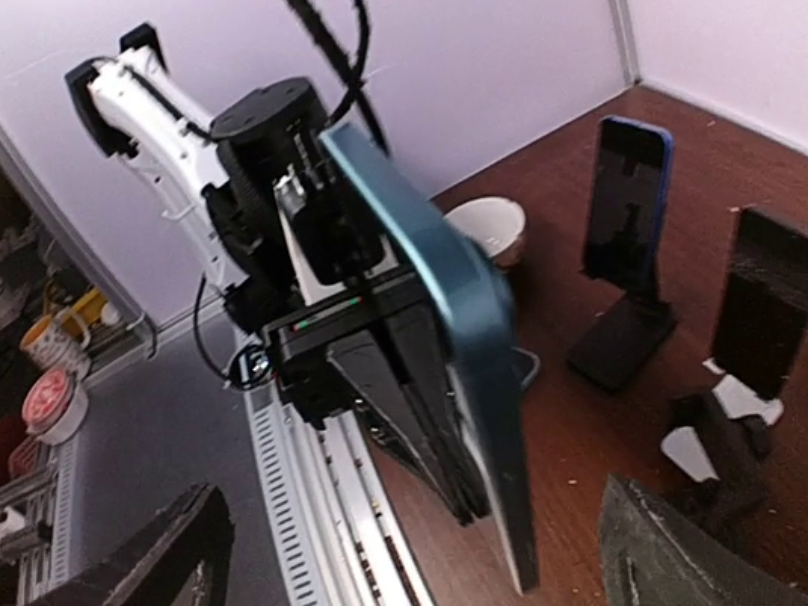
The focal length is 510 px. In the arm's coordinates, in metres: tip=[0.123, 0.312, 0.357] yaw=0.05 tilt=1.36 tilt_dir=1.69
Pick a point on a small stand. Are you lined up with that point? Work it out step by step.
Small stand: pixel (618, 345)
Spot straight below the gripper: below the picture
Gap right in the picture: about 0.108 m
Gap up in the picture: about 0.285 m
Picture right, in the arm's axes = (cos(yaw), sin(yaw)) = (cos(0.05), sin(0.05)) = (0.999, 0.050)
Picture up, in the arm's axes = (-sin(yaw), cos(yaw)) = (-0.050, 0.999)
Move = gap right * picture right + gap up * picture up = 0.108 * (0.999, 0.050) + 0.285 * (-0.050, 0.999) = (0.094, 0.290) m
Target = tip + move = (0.123, 0.312) + (0.094, 0.290) = (0.217, 0.602) m
Distance to move = sqrt(0.094^2 + 0.290^2) = 0.305 m
Lined up (within 0.02 m)? 0.305 >= 0.02, so no
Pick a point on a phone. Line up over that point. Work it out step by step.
Phone: pixel (635, 151)
Spot straight below the gripper: below the picture
Gap right in the picture: about 0.150 m
Gap up in the picture: about 0.308 m
Picture right, in the arm's axes = (cos(yaw), sin(yaw)) = (cos(0.05), sin(0.05)) = (0.999, 0.050)
Picture up, in the arm's axes = (-sin(yaw), cos(yaw)) = (-0.050, 0.999)
Move = gap right * picture right + gap up * picture up = 0.150 * (0.999, 0.050) + 0.308 * (-0.050, 0.999) = (0.134, 0.315) m
Target = tip + move = (0.123, 0.312) + (0.134, 0.315) = (0.257, 0.627) m
Distance to move = sqrt(0.134^2 + 0.315^2) = 0.342 m
Lined up already (within 0.02 m)? 0.342 >= 0.02, so no
